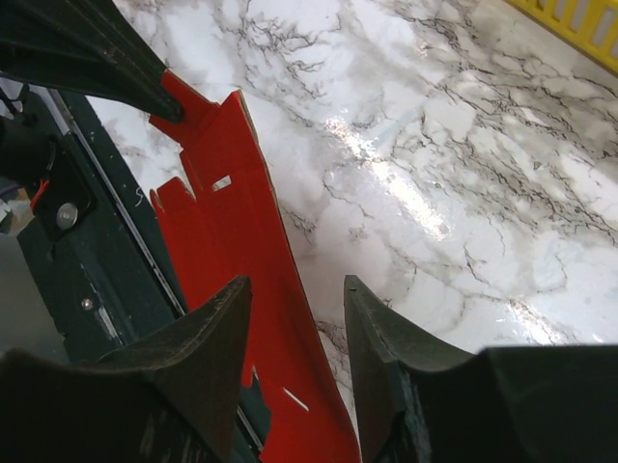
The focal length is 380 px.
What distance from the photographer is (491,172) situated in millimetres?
283

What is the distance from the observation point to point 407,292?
288 mm

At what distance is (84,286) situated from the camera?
1.273 feet

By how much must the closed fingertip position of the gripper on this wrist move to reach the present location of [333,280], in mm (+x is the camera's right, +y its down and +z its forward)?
(24, 18, 159)

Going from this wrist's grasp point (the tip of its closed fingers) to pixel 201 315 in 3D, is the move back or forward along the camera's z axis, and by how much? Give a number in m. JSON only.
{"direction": "back", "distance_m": 0.048}

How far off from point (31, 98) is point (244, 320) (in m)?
0.508

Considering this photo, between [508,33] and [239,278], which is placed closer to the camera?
[239,278]

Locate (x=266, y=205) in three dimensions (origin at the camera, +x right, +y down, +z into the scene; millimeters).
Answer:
(-17, -11, 146)

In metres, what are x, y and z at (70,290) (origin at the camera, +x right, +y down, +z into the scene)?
(-0.253, 0.060, 0.393)

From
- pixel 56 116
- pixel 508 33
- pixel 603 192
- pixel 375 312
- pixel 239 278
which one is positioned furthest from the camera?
pixel 56 116

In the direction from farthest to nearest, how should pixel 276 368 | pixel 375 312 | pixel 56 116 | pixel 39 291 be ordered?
pixel 56 116, pixel 39 291, pixel 276 368, pixel 375 312

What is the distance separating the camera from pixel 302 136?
339mm

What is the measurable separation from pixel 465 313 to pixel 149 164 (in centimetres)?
33.1

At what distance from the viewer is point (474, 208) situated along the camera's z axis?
28.2 centimetres

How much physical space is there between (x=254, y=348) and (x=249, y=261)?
6.9 centimetres

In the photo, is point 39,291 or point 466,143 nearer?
point 466,143

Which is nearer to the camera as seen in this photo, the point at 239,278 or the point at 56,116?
the point at 239,278

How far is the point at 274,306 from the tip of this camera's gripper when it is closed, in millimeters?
34

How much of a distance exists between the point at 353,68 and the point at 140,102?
0.731ft

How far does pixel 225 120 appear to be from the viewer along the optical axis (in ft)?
0.485

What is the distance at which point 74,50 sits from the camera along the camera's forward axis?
144 mm

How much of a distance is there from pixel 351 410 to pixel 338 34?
1.058ft

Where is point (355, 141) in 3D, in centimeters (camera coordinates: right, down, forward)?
(3.7, -7.8, 32.2)

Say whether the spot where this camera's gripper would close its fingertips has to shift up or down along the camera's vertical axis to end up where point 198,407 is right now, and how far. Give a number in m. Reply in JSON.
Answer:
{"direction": "down", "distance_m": 0.017}

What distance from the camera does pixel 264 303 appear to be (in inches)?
7.44

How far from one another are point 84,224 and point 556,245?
43.9 cm

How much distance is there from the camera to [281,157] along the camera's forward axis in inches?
13.48
